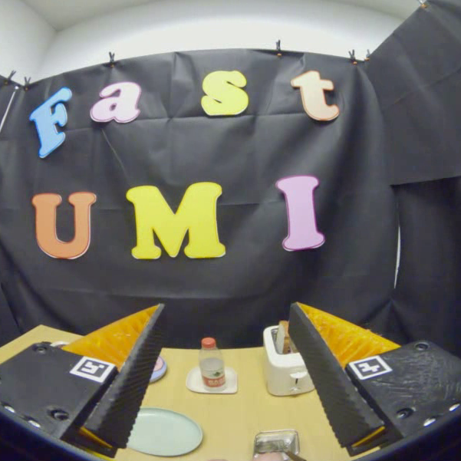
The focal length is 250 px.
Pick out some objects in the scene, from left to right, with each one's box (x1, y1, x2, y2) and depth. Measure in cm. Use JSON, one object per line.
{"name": "colorful foam letter", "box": [29, 87, 72, 159], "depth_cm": 86.5}
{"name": "colorful foam letter", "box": [31, 192, 97, 259], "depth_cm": 80.7}
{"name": "colorful foam letter", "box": [91, 82, 141, 123], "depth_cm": 88.8}
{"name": "colorful foam letter", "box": [127, 182, 226, 259], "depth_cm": 85.2}
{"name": "bottle with red cap", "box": [199, 338, 226, 390], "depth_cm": 42.0}
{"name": "colorful foam letter", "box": [201, 71, 249, 116], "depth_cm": 92.6}
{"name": "white toaster", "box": [263, 325, 314, 396], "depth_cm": 37.6}
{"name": "colorful foam letter", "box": [275, 176, 325, 252], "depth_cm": 86.8}
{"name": "colorful foam letter", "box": [291, 71, 339, 121], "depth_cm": 94.3}

